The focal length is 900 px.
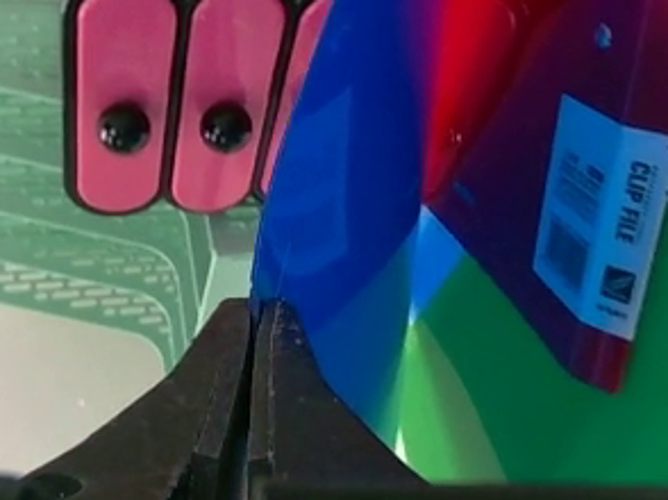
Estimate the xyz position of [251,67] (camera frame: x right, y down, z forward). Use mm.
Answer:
(-47, -102, 494)

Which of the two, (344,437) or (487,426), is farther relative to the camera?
(487,426)

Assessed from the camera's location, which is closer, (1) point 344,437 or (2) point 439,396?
(1) point 344,437

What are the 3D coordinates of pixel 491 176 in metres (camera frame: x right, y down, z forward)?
(0.068, -0.032, 0.390)

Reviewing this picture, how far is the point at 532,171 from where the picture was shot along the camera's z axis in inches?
13.81

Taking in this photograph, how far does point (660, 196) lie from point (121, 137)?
0.303 meters

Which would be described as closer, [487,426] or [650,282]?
[650,282]

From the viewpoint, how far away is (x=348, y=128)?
0.596ft

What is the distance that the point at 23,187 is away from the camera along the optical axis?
0.777 m

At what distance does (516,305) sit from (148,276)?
54.6cm

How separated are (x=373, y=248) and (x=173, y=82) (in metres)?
0.325

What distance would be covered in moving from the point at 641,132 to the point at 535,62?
0.072 meters

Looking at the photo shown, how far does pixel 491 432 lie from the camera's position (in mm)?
410

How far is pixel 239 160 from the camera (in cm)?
55.0

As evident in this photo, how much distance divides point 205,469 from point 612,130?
246 millimetres

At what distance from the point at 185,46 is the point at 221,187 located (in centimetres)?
11.8

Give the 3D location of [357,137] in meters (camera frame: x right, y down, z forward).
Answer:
(0.005, -0.023, 0.185)

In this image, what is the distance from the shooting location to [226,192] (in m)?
0.574

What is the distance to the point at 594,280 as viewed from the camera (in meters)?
0.310

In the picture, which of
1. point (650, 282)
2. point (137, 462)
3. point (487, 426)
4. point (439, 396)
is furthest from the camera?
point (439, 396)

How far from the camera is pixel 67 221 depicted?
30.53 inches

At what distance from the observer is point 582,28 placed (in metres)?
0.313

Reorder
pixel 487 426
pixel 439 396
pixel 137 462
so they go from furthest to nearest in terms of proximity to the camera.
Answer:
1. pixel 439 396
2. pixel 487 426
3. pixel 137 462
